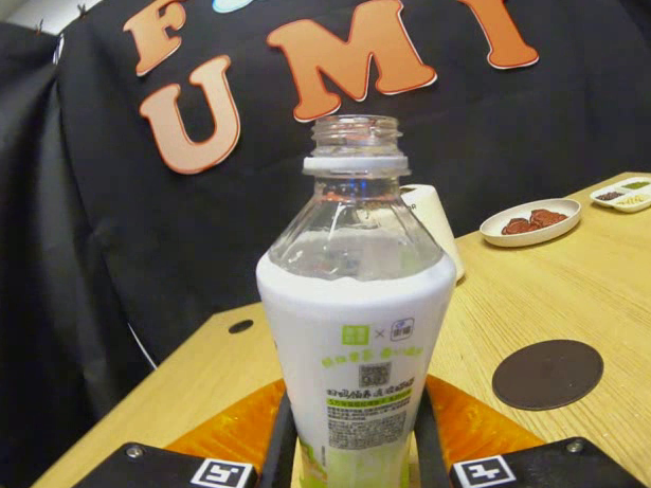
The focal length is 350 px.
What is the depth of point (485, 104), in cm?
70.1
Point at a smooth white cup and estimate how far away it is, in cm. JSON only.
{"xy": [419, 195], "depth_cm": 43.3}
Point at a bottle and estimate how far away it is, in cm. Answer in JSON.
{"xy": [354, 267], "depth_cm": 8.3}
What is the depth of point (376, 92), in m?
0.704
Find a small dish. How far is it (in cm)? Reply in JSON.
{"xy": [561, 205], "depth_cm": 54.7}
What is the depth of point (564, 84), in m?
0.689
